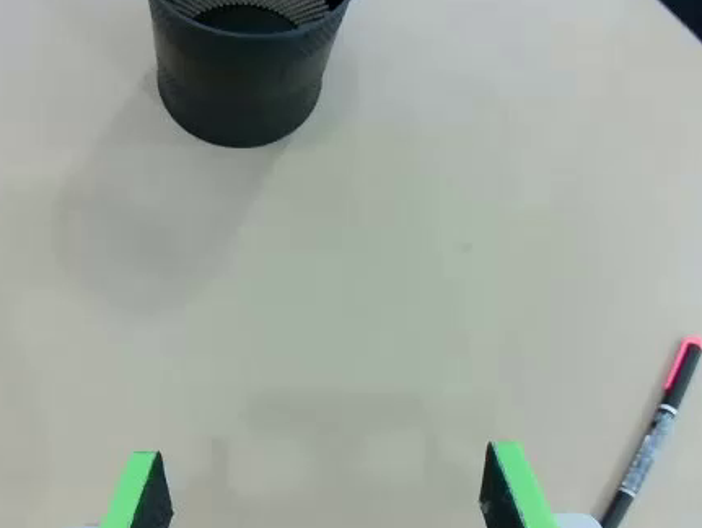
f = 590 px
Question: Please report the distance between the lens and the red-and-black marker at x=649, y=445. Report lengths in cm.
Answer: 28.7 cm

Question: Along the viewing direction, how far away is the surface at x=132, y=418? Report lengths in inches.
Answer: 9.6 in

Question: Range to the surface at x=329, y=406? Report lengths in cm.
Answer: 26.3 cm

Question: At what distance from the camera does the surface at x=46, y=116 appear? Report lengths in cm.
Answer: 26.0 cm

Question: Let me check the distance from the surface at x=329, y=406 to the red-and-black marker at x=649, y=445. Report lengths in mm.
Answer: 179 mm

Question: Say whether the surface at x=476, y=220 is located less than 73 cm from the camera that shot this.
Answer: yes

